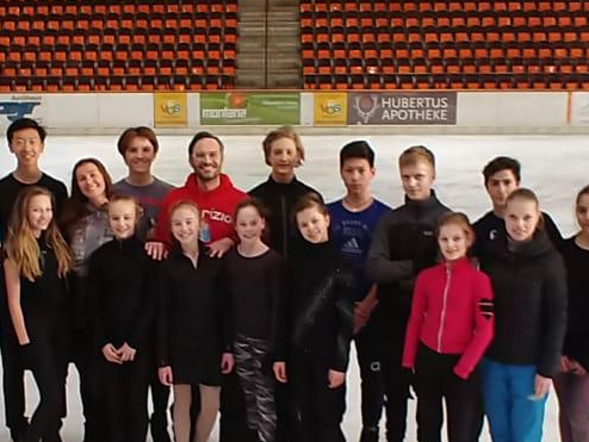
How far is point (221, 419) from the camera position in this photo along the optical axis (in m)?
4.26

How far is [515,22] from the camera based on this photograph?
79.1 feet

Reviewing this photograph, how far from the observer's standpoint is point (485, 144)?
17876 millimetres

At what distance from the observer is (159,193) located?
4.37m

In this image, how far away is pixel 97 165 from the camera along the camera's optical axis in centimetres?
410

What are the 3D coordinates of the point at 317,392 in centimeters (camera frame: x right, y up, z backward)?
(9, -67, -386)

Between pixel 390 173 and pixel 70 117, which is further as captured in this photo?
pixel 70 117

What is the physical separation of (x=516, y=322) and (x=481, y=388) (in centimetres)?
30

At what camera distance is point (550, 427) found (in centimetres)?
491

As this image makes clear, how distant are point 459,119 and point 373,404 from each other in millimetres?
16551

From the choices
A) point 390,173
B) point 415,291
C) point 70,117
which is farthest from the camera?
point 70,117

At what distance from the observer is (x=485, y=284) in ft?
11.8

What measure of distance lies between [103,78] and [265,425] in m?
18.8

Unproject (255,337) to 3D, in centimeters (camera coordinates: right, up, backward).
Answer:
(-15, -46, -394)

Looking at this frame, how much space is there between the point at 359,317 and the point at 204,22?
21119 millimetres

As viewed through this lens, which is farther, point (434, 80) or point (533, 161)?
point (434, 80)

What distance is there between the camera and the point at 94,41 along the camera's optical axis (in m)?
23.4

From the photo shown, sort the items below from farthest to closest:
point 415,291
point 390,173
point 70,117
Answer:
1. point 70,117
2. point 390,173
3. point 415,291

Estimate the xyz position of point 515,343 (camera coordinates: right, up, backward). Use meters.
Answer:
(0.79, -0.44, -3.62)

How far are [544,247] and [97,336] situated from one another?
1.77 meters

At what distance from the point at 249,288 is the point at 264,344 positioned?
0.78 ft

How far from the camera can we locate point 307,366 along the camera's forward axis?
386 centimetres

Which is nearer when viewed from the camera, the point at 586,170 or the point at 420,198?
the point at 420,198
